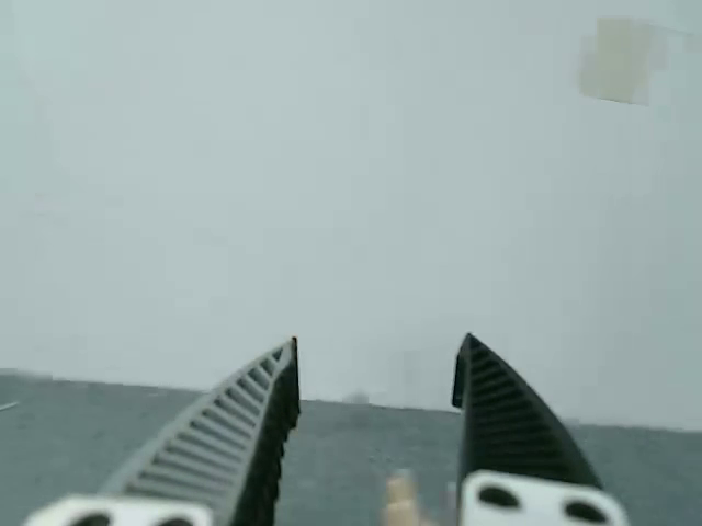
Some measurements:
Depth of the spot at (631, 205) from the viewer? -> About 47.3 centimeters.
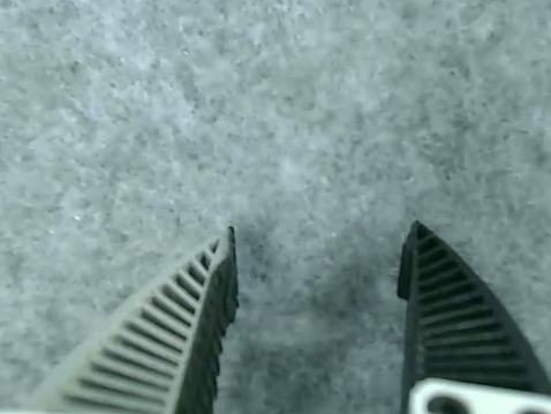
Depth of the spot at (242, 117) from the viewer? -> About 10.0 centimeters.
